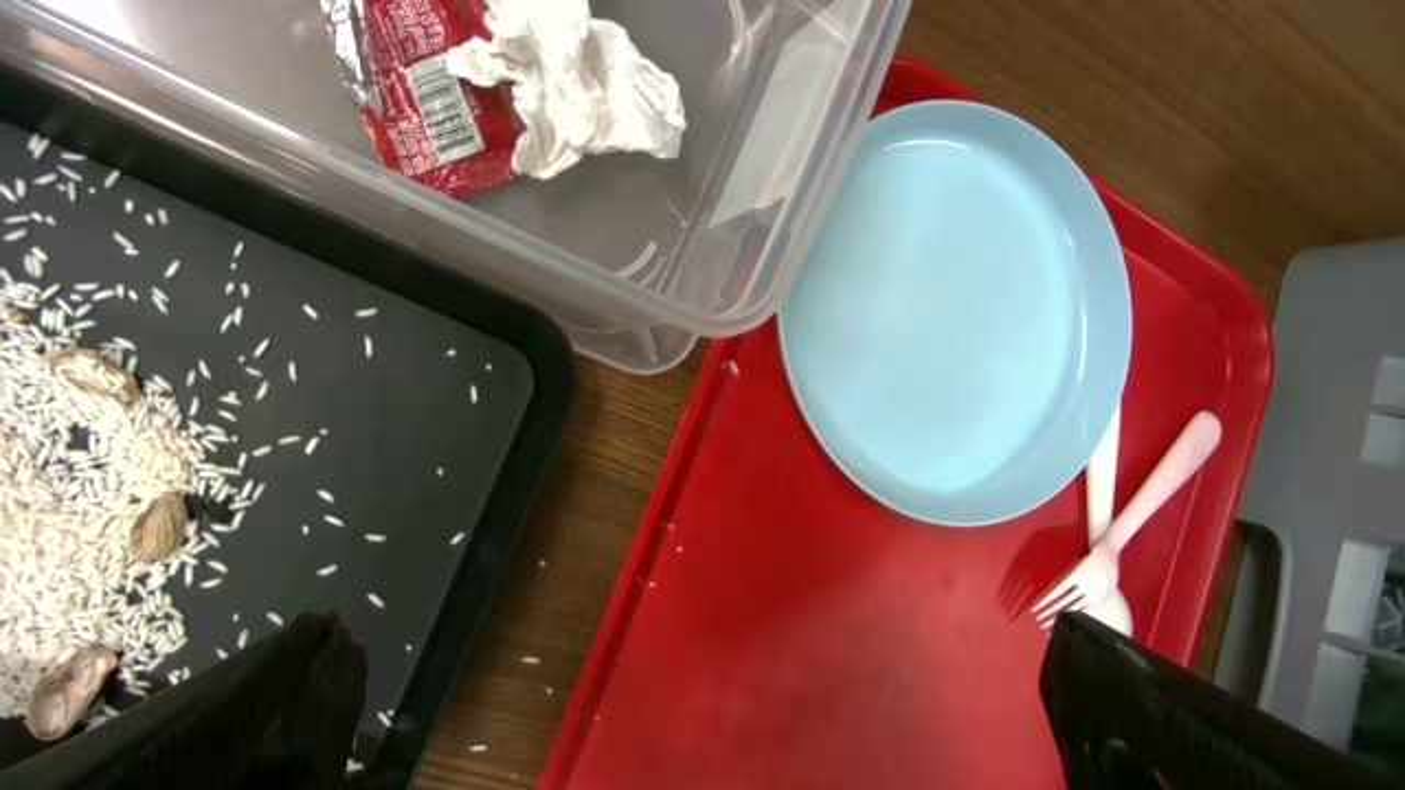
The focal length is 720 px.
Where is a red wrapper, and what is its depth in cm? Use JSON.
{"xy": [446, 130], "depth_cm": 24.4}
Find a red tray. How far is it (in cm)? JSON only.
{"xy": [817, 655], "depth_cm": 30.6}
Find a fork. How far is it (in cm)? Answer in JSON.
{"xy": [1085, 589], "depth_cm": 32.8}
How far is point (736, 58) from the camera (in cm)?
28.8
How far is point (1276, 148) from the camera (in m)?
0.409
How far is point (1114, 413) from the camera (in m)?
0.337
